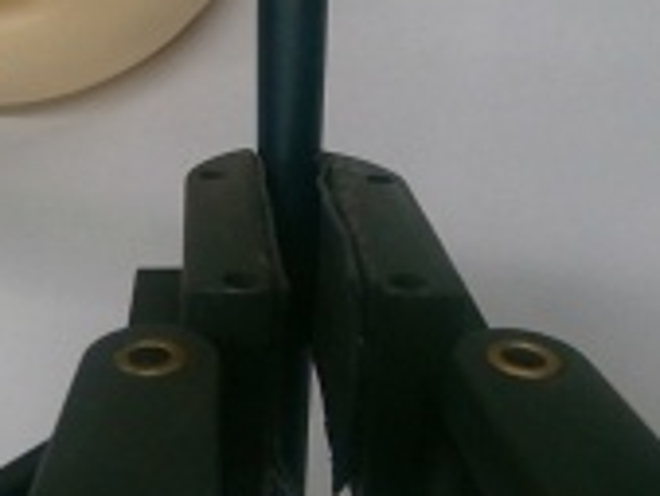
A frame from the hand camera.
At what distance from the camera does the brush at 290,33 appear? Give it in meters. Round it.
It's roughly 0.09 meters from the lens.
Need the farther of pixel 388,44 and pixel 427,396 from the camera.
Pixel 388,44 is further away.
Depth reading at pixel 548,162? Give it in meters. Round it.
It's roughly 0.17 meters from the lens.
What's nearer the camera in this picture, pixel 415,392 or pixel 41,259?
The closer one is pixel 415,392.
